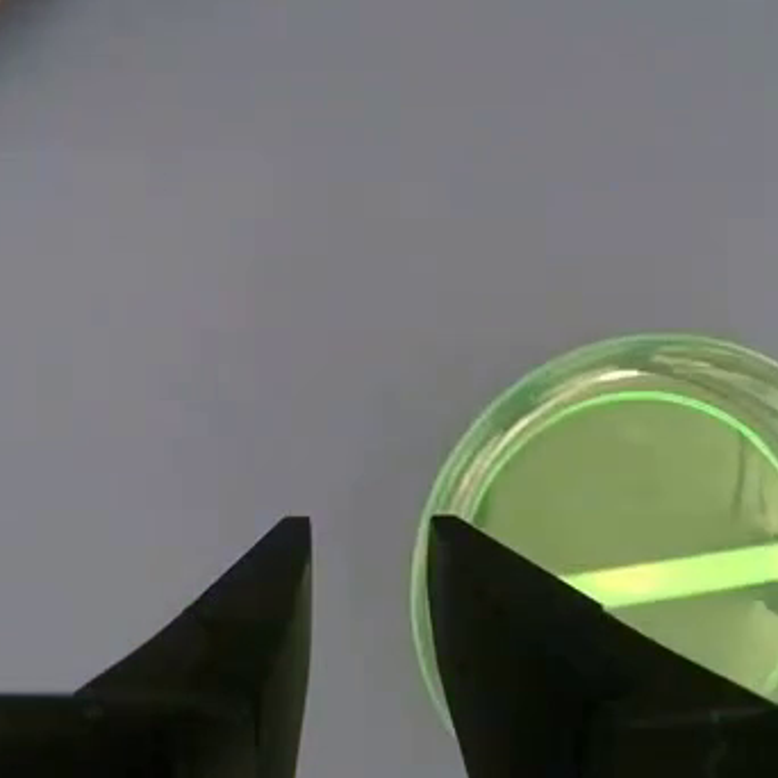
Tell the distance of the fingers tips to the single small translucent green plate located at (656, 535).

162 millimeters

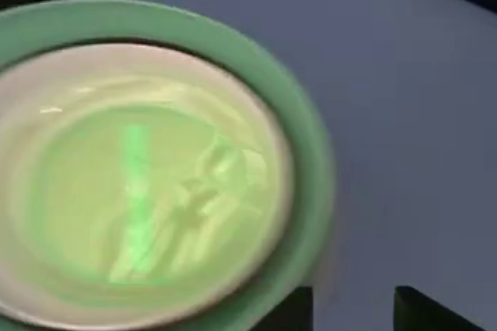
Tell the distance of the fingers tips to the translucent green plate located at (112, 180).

198 millimeters

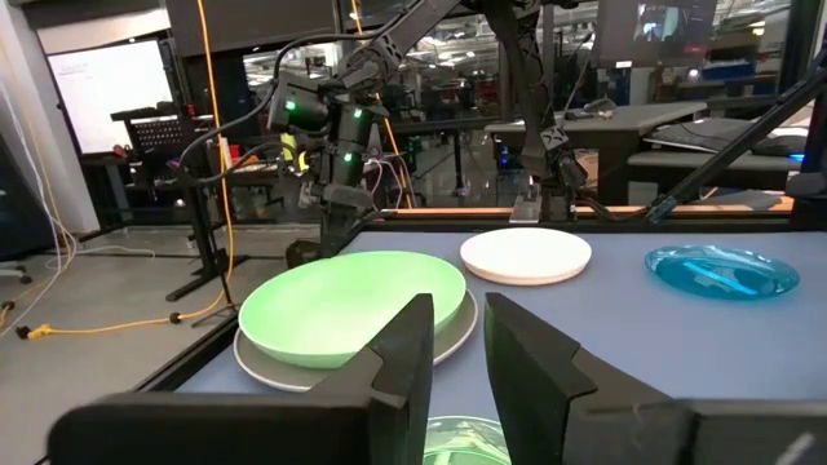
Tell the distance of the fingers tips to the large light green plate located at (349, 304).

424 millimeters

